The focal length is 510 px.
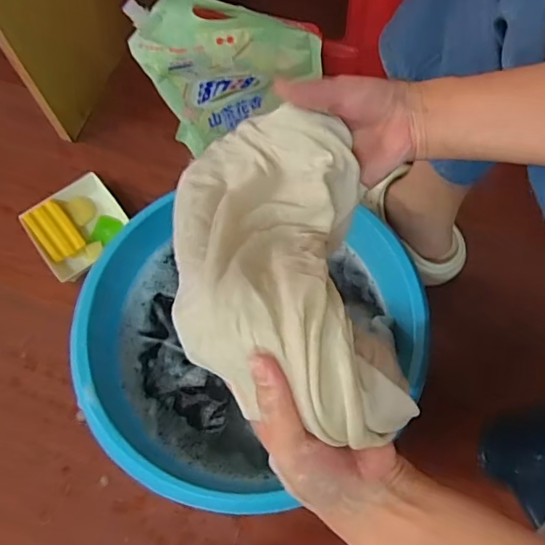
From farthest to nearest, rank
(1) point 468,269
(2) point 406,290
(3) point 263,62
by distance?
1. (1) point 468,269
2. (3) point 263,62
3. (2) point 406,290

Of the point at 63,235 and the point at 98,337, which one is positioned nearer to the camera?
the point at 98,337

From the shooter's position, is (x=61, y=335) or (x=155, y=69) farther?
(x=61, y=335)

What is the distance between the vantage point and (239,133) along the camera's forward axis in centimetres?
38.3

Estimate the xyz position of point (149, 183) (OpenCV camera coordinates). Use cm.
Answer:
(-18.6, -13.4, 76.8)

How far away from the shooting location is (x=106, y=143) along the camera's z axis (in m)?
0.782

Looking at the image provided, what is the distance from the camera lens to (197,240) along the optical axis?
32.6 cm

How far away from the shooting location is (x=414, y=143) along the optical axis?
1.234 ft

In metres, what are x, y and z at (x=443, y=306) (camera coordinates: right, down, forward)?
(0.252, 0.051, 0.747)

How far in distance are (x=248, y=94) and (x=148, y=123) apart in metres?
0.210

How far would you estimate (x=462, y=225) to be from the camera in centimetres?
74.1

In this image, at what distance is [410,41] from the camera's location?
490 millimetres

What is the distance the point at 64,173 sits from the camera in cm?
76.4

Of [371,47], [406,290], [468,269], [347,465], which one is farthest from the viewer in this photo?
[468,269]

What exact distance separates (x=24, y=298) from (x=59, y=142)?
0.243 metres

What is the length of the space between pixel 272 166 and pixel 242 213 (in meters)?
0.047

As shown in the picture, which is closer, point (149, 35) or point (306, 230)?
point (306, 230)

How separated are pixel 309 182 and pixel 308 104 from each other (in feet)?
0.184

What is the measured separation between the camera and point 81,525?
614 millimetres

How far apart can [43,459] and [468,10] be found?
0.667m

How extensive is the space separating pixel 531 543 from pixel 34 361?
616mm

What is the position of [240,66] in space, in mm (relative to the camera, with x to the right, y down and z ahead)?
(-38, -243, 599)

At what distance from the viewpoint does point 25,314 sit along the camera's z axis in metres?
0.700
